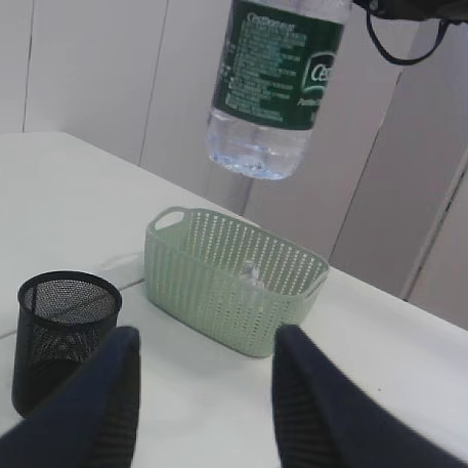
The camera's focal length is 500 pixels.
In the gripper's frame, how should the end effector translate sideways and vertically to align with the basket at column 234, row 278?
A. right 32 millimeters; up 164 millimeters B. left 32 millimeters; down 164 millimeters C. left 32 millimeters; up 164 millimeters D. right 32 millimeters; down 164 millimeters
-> D
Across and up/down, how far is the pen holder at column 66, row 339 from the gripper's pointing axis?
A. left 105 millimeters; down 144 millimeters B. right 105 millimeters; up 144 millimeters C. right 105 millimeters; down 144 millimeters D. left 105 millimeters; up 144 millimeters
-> A
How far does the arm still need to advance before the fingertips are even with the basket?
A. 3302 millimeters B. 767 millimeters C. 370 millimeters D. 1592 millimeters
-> C
